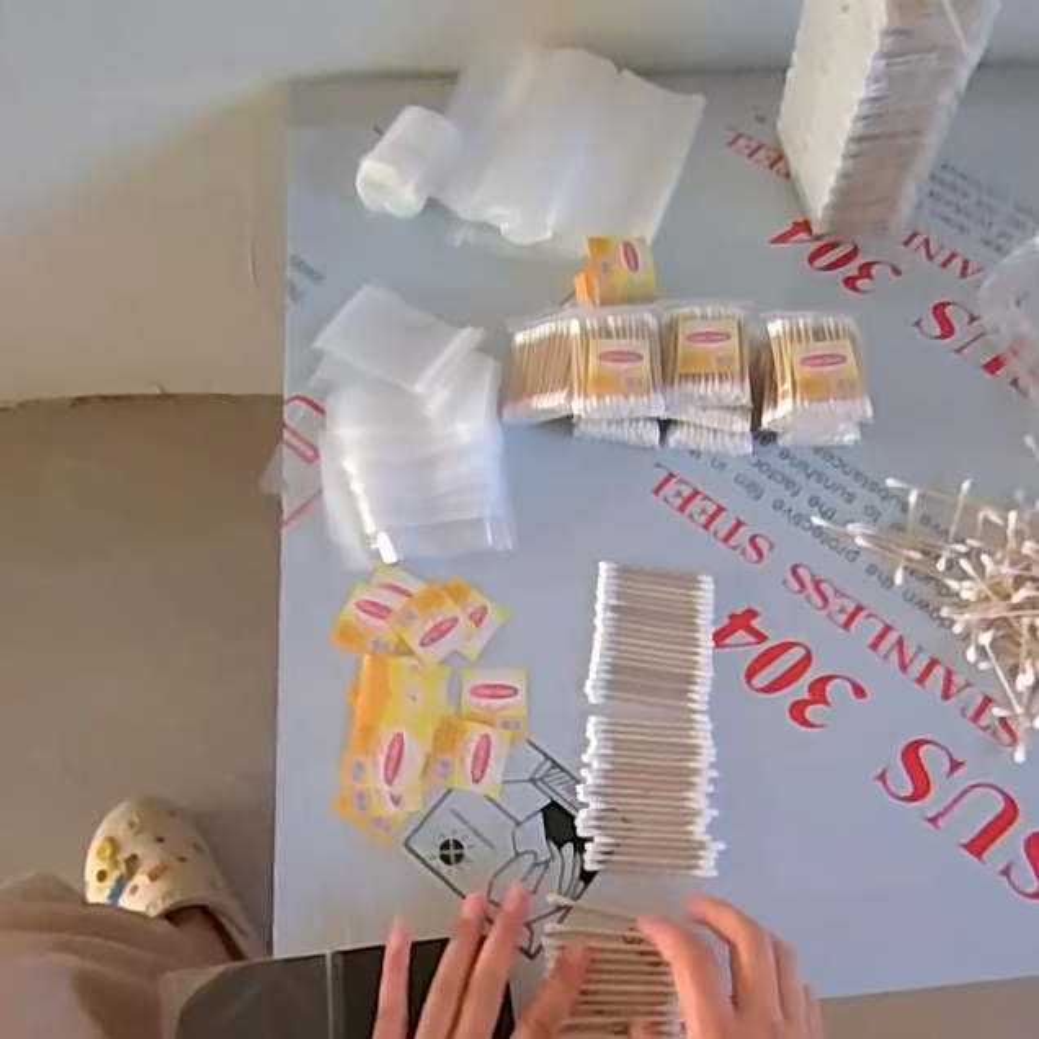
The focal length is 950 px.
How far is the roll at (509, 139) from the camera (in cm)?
75.5
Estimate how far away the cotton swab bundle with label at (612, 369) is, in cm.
62.3
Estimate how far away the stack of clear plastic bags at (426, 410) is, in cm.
63.8
